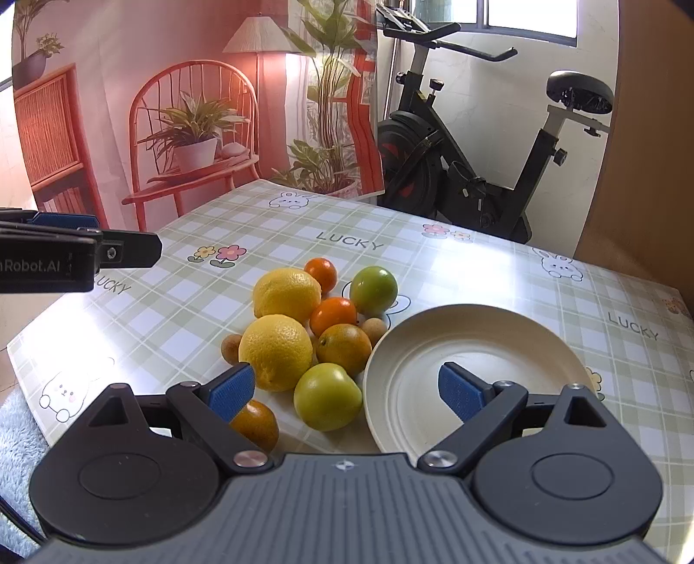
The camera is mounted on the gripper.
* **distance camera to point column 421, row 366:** 26.0 centimetres
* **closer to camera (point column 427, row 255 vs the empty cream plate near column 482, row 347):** the empty cream plate near column 482, row 347
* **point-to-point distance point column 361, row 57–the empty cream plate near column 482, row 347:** 113.6 centimetres
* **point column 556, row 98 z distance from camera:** 61.4 centimetres
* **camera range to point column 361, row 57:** 97.3 centimetres
